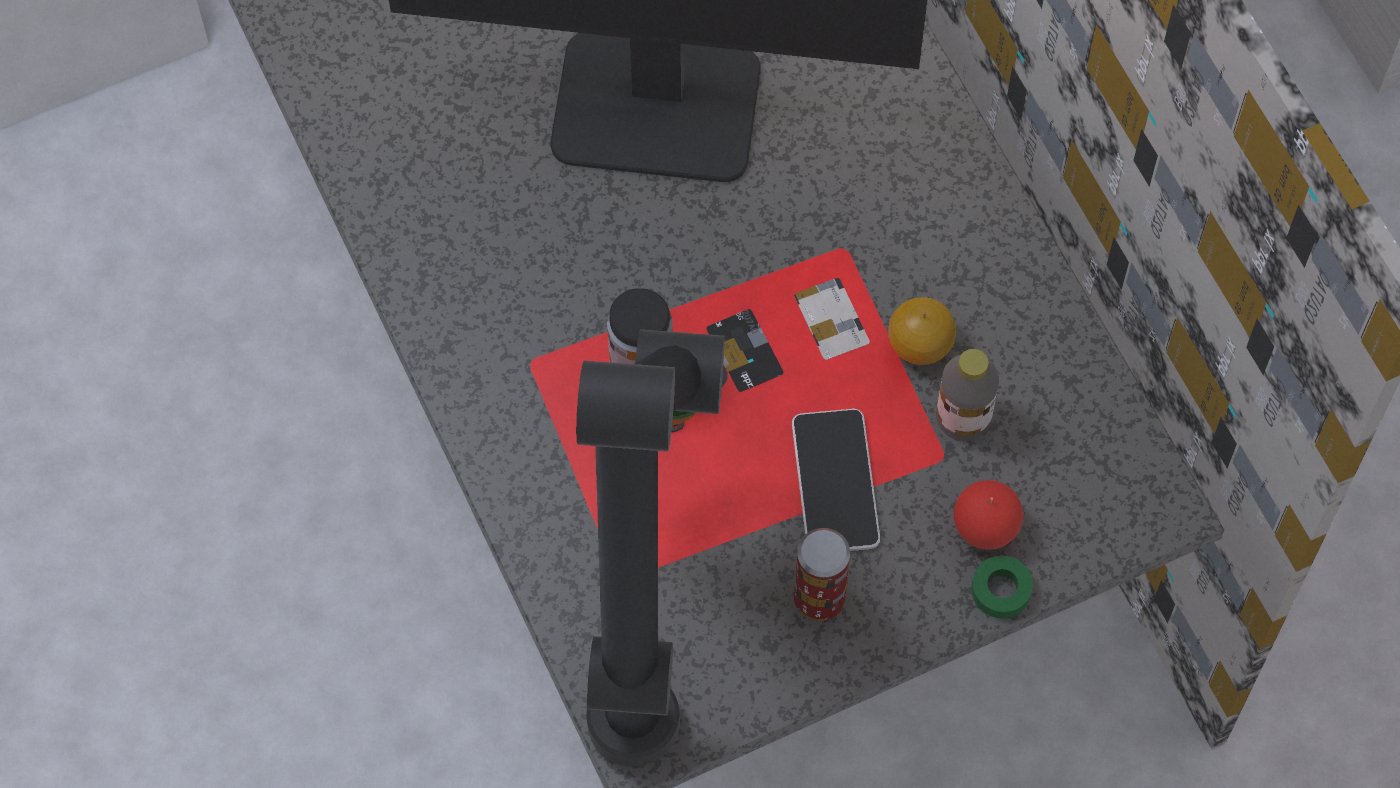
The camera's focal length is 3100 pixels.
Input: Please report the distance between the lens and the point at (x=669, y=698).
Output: 3.05 m
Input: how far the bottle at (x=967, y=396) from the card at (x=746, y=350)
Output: 0.27 m
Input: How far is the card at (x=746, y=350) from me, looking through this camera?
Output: 3.33 m
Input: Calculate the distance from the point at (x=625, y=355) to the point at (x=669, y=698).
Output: 0.38 m
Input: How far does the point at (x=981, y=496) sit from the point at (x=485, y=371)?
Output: 0.55 m
